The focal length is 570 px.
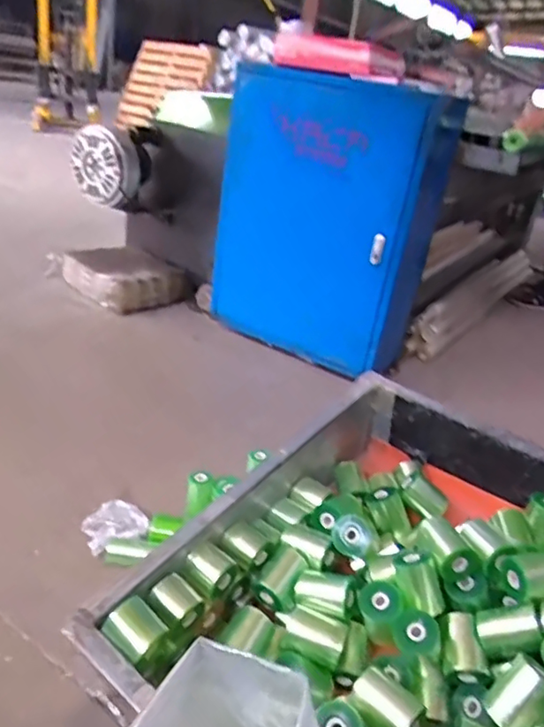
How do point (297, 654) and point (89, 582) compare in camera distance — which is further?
point (89, 582)

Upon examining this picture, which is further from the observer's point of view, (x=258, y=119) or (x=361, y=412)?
(x=258, y=119)

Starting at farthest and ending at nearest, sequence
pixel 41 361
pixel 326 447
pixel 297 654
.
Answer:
pixel 41 361 → pixel 326 447 → pixel 297 654

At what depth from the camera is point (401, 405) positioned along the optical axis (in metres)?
1.200

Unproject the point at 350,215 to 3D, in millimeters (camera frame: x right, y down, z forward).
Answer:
(220, -415, 1589)

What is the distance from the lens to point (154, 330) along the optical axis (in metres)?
1.928

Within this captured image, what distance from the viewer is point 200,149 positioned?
79.75 inches

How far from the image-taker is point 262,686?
1.245ft

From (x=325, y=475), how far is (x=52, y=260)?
5.266 ft

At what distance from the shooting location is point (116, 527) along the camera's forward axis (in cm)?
112.6

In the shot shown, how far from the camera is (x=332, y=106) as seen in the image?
4.890 ft

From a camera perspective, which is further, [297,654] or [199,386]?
[199,386]

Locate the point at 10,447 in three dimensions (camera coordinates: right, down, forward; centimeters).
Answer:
(-59.4, 18.9, 128.4)

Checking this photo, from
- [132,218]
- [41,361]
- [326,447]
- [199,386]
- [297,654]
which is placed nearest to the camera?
[297,654]

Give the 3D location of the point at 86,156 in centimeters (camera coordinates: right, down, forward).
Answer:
(-65.0, -72.8, 198.8)

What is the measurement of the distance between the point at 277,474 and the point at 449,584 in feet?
1.204

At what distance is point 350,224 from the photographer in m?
1.604

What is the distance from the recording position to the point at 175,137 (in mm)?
2051

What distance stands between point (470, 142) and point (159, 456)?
3.877ft

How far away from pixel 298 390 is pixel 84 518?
28.99 inches

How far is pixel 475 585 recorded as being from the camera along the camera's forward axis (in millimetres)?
883

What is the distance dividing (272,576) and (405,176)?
105.6 centimetres

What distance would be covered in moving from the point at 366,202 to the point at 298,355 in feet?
1.877
